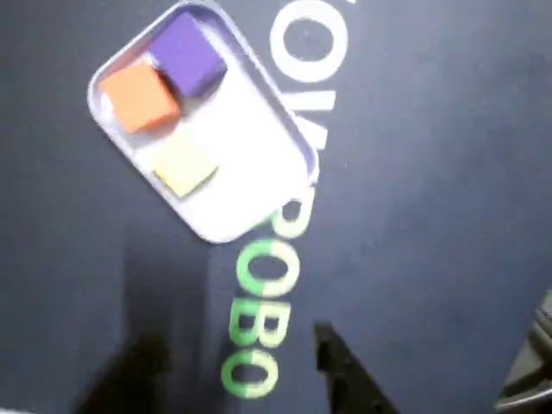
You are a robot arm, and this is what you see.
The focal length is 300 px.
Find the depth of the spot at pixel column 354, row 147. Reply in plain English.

The camera sees the spot at pixel column 354, row 147 at a depth of 0.179 metres.

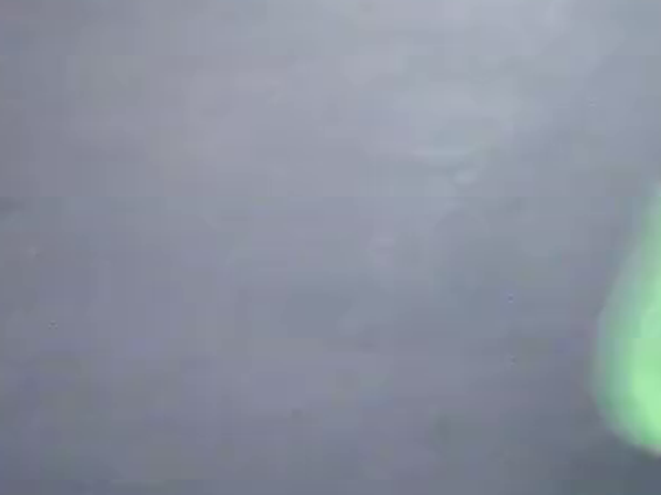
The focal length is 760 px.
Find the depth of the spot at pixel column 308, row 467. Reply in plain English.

The camera sees the spot at pixel column 308, row 467 at a depth of 0.101 metres.

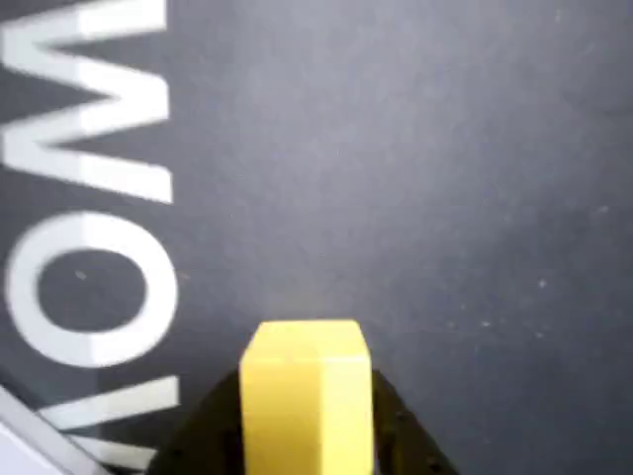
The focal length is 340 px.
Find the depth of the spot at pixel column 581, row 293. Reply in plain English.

The camera sees the spot at pixel column 581, row 293 at a depth of 0.114 metres.

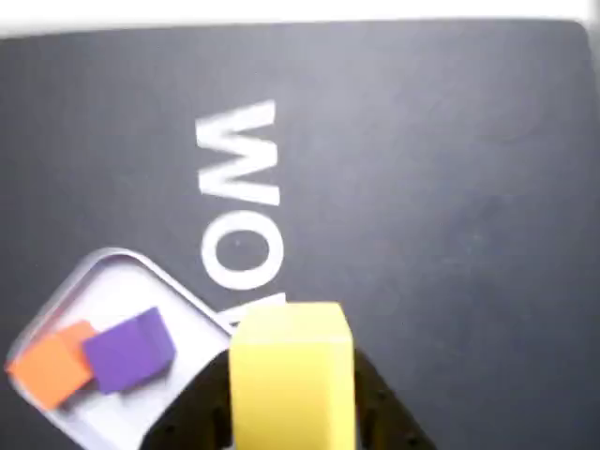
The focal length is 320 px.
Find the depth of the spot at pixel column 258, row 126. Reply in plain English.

The camera sees the spot at pixel column 258, row 126 at a depth of 0.180 metres.

